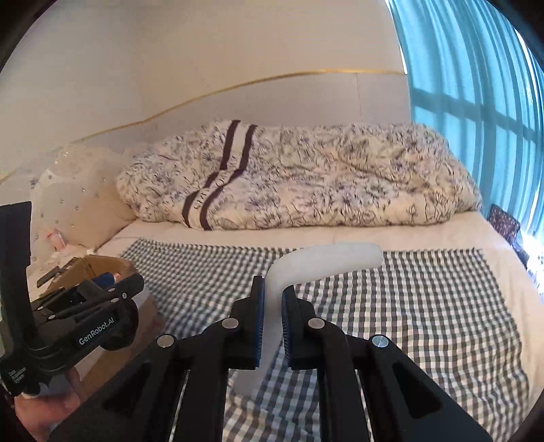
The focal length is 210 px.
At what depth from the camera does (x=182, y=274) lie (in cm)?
49.6

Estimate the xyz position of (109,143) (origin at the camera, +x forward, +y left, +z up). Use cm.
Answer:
(115.7, 124.4, 65.6)

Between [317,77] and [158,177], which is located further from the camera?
[317,77]

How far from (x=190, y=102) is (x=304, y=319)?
1.673 m

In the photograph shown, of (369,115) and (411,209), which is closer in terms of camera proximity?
(411,209)

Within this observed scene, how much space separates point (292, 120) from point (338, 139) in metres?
0.508

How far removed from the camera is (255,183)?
2.609 ft

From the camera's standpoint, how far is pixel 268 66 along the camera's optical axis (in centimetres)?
103.6

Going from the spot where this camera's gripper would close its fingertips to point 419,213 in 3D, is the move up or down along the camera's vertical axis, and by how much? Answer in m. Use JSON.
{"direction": "up", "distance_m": 0.076}

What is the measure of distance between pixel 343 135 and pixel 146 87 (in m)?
1.748

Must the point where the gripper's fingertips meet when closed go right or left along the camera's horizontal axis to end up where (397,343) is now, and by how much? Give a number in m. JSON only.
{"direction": "right", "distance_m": 0.190}

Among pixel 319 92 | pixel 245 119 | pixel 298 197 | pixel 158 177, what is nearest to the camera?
pixel 298 197

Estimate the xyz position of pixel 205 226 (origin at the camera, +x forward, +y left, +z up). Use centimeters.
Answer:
(70.1, 22.7, 0.8)

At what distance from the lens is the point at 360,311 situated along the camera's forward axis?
0.311 metres

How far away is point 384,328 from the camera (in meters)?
0.269

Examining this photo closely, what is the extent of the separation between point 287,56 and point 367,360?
1441mm

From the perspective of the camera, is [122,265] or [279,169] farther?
[279,169]

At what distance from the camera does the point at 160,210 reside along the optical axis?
2.552 ft

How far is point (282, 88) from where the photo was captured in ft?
3.562

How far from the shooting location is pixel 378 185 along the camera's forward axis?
0.555 meters

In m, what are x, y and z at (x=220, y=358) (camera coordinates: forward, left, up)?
(0.060, 0.017, -0.044)

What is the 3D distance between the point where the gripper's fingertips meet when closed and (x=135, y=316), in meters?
0.135

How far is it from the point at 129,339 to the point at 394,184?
0.686 metres

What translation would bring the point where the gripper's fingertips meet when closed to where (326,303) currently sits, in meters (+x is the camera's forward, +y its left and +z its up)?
(0.222, -0.096, -0.098)

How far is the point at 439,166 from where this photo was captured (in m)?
0.504

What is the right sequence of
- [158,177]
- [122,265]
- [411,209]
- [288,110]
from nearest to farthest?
[122,265], [411,209], [158,177], [288,110]

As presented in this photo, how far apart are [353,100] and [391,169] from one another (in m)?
0.709
